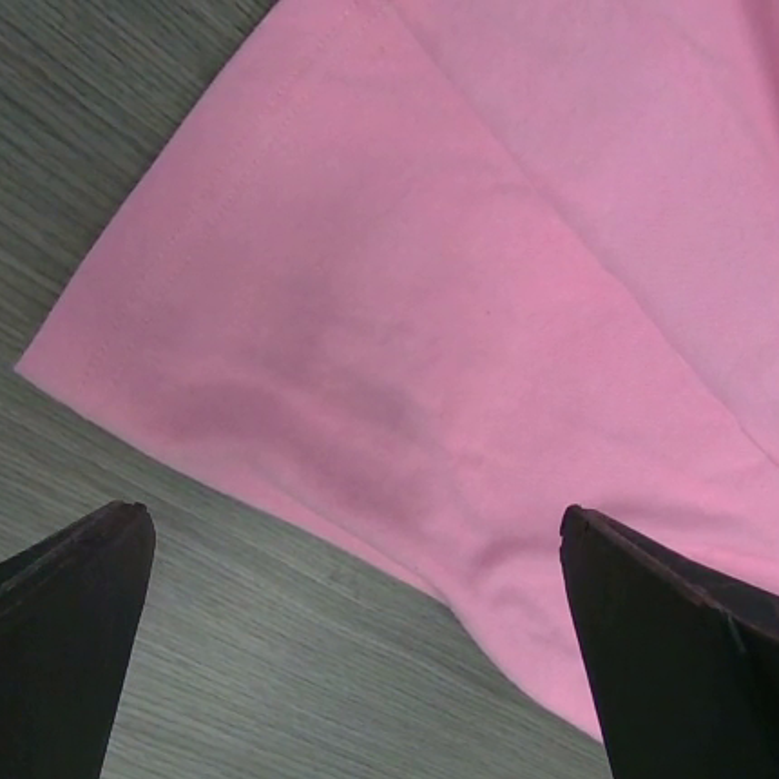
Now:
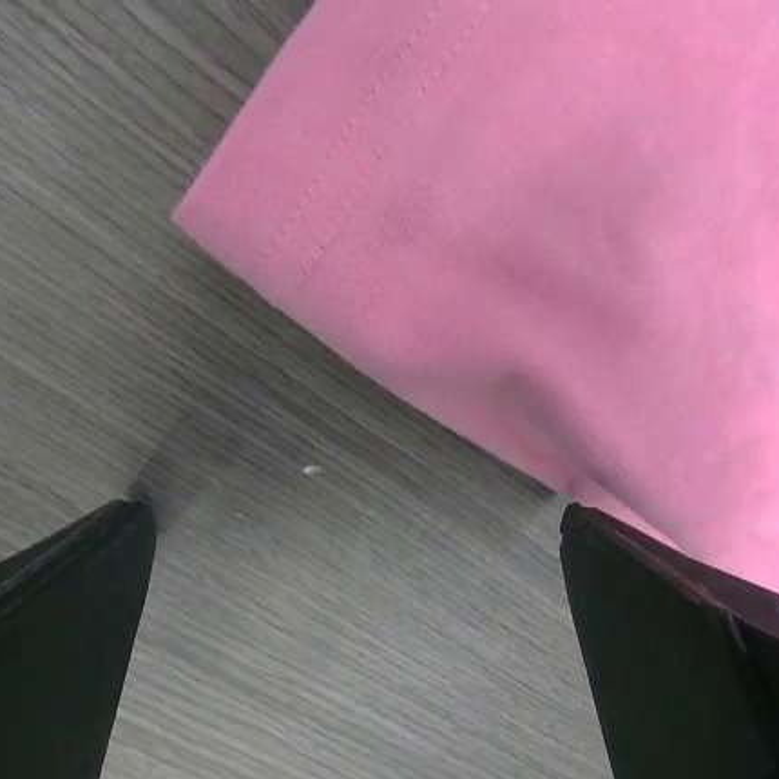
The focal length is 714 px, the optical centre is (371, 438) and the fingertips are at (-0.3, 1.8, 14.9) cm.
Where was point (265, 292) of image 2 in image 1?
[81, 412]
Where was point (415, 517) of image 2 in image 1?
[204, 558]
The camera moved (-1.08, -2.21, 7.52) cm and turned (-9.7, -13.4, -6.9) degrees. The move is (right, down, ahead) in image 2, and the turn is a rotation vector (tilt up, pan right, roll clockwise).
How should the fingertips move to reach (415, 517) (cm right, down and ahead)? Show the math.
In image 1: (204, 558)
Lens distortion: small
Without the rotation = (204, 558) rotated by (9.7, 13.4, 6.9) degrees = (369, 424)
Parallax in y = 424 − 517 = -93 px
Pixels from centre = 424 − 438 = -14 px
Depth = (focal length × move down − pixels from centre × move ahead) / parallax = (714 × (-2.21) − (-14) × 7.52) / (-93) = (-1577.94 − (-105.28)) / (-93) = -1472.66 / (-93) = 15.8 cm
Right of the camera = (x − centre x) × depth / focal length = (415 − 371) × 15.8 / 714 = 1.0 cm
Down from the camera = (y − centre y) × depth / focal length = (517 − 438) × 15.8 / 714 = 1.7 cm
From the fingertips = (right, down, depth) − fingertips = (1.0, 1.7, 15.8) − (-0.3, 1.8, 14.9) = (1.3, -0.1, 0.9) cm
Is that point where the fingertips would close? maybe
